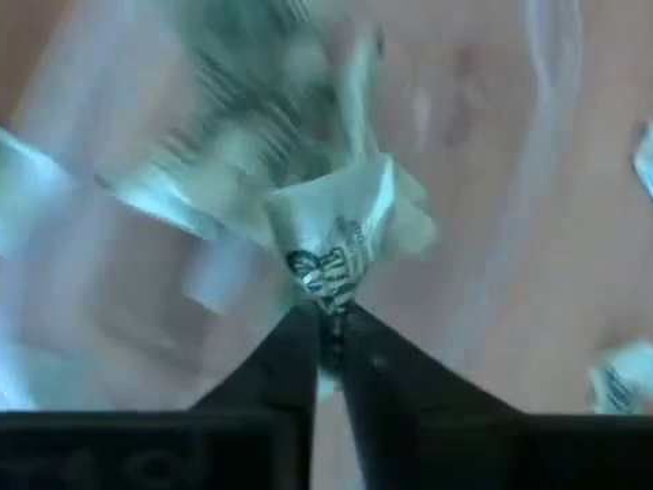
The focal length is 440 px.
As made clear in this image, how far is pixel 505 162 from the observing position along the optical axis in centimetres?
16.5

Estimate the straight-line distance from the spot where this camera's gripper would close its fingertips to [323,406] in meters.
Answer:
0.048

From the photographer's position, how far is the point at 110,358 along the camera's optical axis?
11.8 cm

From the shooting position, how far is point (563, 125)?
0.173 meters

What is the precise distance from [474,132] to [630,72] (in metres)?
0.080

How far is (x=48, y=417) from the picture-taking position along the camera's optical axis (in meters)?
0.033

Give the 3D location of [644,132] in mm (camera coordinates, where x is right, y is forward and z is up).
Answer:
(129, 189, 46)

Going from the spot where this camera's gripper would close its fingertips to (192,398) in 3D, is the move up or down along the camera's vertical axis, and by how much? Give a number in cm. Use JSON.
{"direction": "down", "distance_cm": 2.6}

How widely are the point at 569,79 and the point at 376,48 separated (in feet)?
0.272

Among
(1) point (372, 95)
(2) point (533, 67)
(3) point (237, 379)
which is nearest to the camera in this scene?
(3) point (237, 379)

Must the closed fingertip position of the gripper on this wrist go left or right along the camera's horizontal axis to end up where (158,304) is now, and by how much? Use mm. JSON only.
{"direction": "left", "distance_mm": 49}

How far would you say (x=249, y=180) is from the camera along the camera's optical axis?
0.120m

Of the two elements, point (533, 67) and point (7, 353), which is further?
point (533, 67)

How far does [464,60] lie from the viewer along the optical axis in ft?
0.504

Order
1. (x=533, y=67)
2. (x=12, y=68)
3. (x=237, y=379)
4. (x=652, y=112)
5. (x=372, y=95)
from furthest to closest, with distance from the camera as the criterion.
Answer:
1. (x=652, y=112)
2. (x=533, y=67)
3. (x=372, y=95)
4. (x=12, y=68)
5. (x=237, y=379)

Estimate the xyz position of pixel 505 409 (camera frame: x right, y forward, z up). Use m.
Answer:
(0.024, 0.062, -0.023)

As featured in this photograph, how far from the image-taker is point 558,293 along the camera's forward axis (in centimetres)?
18.1

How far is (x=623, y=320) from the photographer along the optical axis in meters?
0.197

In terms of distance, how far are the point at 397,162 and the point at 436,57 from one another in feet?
0.125

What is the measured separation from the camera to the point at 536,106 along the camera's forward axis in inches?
6.60

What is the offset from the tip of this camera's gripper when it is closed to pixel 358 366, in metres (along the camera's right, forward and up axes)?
(0.005, -0.020, -0.005)

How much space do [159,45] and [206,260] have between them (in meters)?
0.060

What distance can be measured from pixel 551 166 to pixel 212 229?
0.427 ft

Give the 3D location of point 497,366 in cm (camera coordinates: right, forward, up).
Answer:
(6.5, 17.3, -4.7)

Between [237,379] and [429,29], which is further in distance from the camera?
[429,29]

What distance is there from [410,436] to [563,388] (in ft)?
0.503

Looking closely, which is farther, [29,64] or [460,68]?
[460,68]
